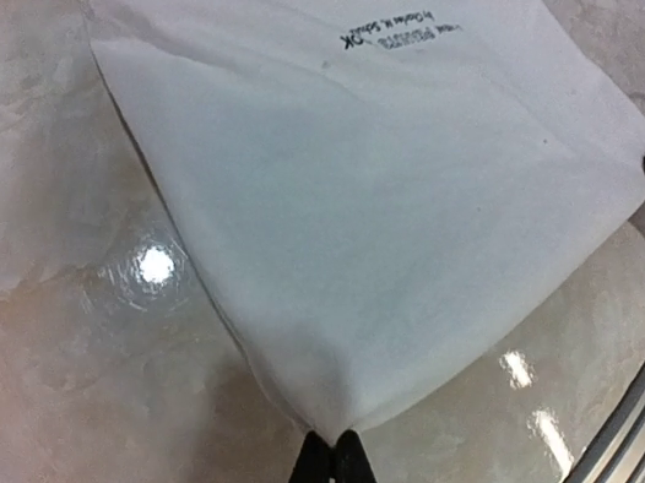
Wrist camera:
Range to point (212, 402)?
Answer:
About 5.4 inches.
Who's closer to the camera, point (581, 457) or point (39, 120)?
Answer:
Point (39, 120).
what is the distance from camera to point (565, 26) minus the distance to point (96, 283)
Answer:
About 4.7 inches.
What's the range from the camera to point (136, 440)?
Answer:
About 4.9 inches.
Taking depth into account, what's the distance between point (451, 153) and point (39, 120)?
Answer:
About 6.8 inches.
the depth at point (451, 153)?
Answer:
About 6.7 inches.
